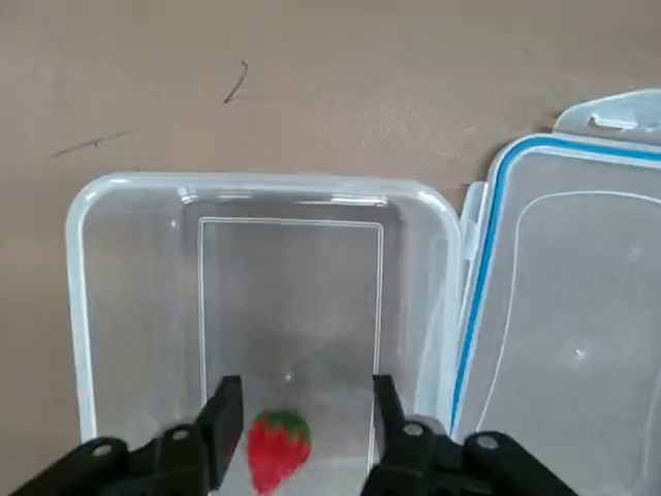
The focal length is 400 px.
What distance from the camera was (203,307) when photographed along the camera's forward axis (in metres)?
0.200

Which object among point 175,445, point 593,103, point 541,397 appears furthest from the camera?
point 541,397

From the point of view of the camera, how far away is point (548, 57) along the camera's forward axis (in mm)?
174

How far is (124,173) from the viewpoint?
0.191 m

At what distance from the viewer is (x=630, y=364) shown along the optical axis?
7.60 inches

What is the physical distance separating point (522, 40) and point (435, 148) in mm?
58

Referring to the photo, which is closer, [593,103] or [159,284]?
[593,103]

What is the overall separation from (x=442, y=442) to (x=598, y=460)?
15.5 centimetres

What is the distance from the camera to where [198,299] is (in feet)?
0.655

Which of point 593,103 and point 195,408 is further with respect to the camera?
point 195,408

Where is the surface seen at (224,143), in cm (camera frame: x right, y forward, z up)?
(-5.0, 18.7, 5.0)

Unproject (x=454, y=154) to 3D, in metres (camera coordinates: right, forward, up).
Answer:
(0.056, 0.183, 0.044)

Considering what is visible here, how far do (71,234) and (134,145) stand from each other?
0.073 metres

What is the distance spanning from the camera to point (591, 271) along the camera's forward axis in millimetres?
186

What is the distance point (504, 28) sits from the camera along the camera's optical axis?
173mm

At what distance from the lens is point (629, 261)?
0.184 meters

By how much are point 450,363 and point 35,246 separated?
20.8cm
